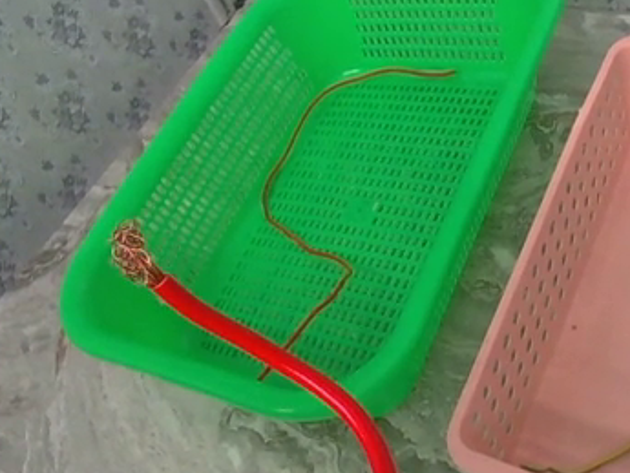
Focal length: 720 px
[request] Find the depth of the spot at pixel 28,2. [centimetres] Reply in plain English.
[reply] Close to 71.4 centimeters.
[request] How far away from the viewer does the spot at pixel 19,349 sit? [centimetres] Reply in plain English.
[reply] Looks like 62.6 centimeters.
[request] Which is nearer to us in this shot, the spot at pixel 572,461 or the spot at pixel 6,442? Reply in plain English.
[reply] The spot at pixel 572,461, I think.
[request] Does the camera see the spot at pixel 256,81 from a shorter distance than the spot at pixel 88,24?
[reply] yep
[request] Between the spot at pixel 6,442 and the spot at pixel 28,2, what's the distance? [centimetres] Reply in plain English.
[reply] Straight line: 41.1 centimeters.
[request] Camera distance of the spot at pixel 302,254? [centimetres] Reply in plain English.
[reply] I'd say 54.6 centimeters.
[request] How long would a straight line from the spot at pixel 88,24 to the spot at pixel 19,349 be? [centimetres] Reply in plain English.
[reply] About 34.4 centimeters.
